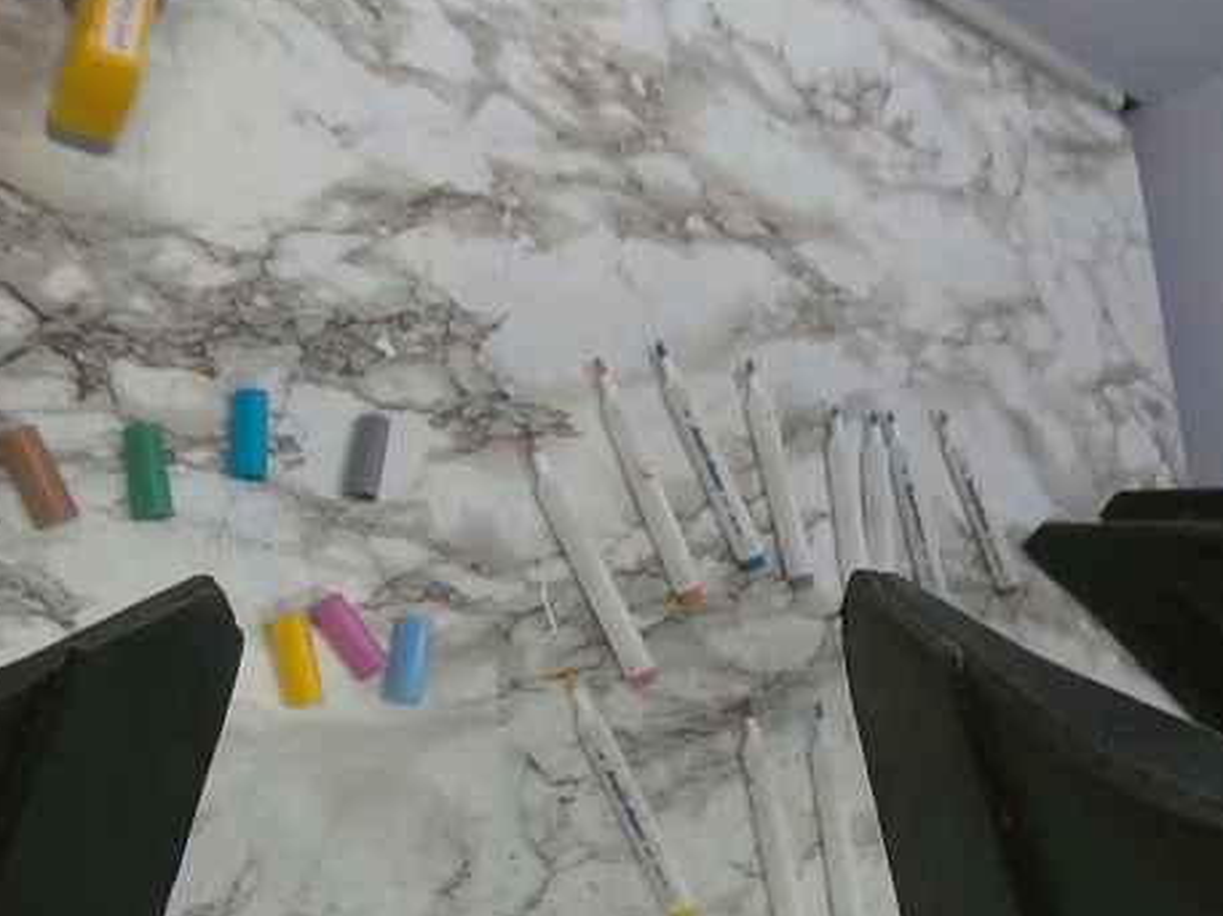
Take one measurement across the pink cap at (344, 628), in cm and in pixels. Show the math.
Physical size ~ 3.2 cm
Edge pixels: (322, 598), (378, 673)
Size in pixels = sqrt((378 - 322)**2 + (673 - 598)**2) = 94 px
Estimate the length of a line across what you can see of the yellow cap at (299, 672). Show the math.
Physical size ~ 3.0 cm
Edge pixels: (286, 618), (307, 706)
Size in pixels = sqrt((307 - 286)**2 + (706 - 618)**2) = 90 px
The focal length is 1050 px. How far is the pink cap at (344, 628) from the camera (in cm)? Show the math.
Distance = focal length * physical size / size in pixels = 1050 * 3.2 / 94 = 35.7 cm
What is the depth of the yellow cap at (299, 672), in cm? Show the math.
Distance = focal length * physical size / size in pixels = 1050 * 3.0 / 90 = 35.0 cm
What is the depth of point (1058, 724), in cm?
8.9
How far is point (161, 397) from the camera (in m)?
0.346
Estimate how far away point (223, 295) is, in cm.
36.6
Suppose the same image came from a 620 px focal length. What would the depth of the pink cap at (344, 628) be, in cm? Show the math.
Distance = focal length * physical size / size in pixels = 620 * 3.2 / 94 = 21.1 cm
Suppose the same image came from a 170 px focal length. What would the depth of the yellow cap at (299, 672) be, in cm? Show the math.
Distance = focal length * physical size / size in pixels = 170 * 3.0 / 90 = 5.7 cm
